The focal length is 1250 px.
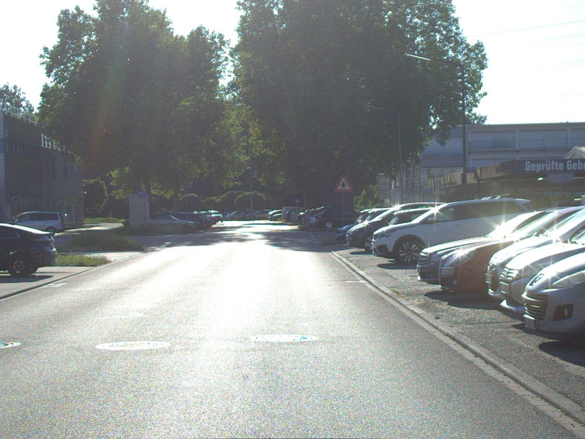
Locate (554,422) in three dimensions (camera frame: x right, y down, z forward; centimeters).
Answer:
(191, 148, 920)

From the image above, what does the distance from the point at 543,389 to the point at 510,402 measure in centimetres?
72

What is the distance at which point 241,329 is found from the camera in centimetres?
1679

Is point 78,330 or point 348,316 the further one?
point 348,316

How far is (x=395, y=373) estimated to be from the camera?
39.9ft

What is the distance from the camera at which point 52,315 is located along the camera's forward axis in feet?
66.8

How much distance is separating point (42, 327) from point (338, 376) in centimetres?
732

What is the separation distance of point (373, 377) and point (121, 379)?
7.73 feet

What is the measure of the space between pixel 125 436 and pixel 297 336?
7.66 metres

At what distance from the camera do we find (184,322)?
17.8 meters

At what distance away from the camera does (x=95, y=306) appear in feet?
72.0

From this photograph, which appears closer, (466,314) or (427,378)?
(427,378)

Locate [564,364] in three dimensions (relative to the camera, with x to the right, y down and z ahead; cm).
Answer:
(266, 140, 1228)

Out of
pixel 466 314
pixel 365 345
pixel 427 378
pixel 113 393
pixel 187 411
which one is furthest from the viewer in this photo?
pixel 466 314

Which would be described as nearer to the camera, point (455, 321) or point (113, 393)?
point (113, 393)

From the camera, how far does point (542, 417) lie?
30.9ft

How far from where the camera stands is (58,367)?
1271 centimetres

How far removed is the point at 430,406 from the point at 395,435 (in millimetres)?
1434

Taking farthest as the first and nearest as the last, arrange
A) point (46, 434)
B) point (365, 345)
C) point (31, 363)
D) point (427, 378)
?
point (365, 345) → point (31, 363) → point (427, 378) → point (46, 434)

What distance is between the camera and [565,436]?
8513 mm

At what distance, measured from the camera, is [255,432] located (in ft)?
28.0

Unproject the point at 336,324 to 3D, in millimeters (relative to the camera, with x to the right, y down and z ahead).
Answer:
(623, 1477, 17815)

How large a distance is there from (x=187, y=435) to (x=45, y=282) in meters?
22.6
